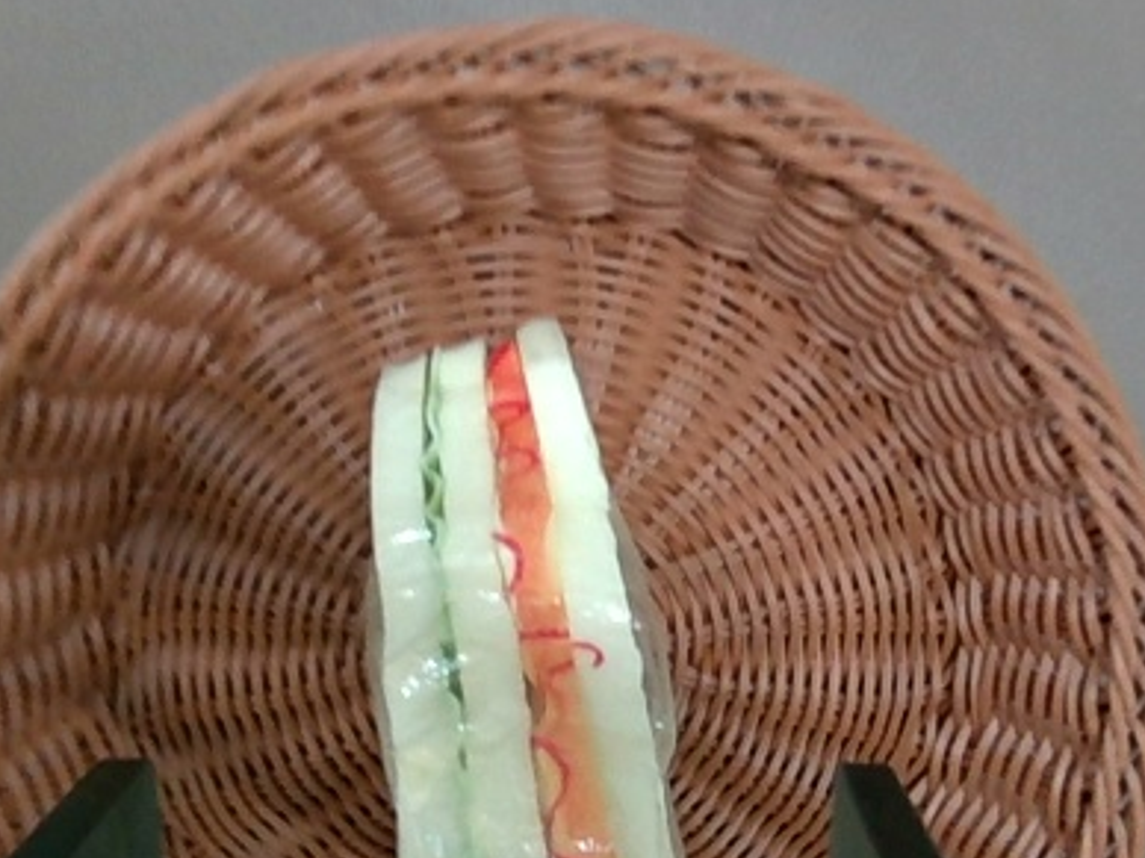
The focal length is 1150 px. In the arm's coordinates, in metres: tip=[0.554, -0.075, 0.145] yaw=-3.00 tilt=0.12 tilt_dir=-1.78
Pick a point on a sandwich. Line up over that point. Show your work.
Sandwich: at (523, 667)
Where the gripper would land: (511, 693)
Error right in the image ~ 0.003 m
Error up in the image ~ 0.004 m
Image right, in the arm's axes = (cos(yaw), sin(yaw)) = (cos(-3.00), sin(-3.00)) = (-0.990, -0.141)
Image up, in the arm's axes = (-sin(yaw), cos(yaw)) = (0.141, -0.990)
Move = error right * image right + error up * image up = 0.003 * (-0.990, -0.141) + 0.004 * (0.141, -0.990) = (-0.002, -0.004) m
Goal = tip + move = (0.554, -0.075) + (-0.002, -0.004) = (0.552, -0.079) m
Length of the move = sqrt((-0.002)**2 + (-0.004)**2) = 0.004 m
Lined up already (within 0.02 m)? 0.004 < 0.02, so yes
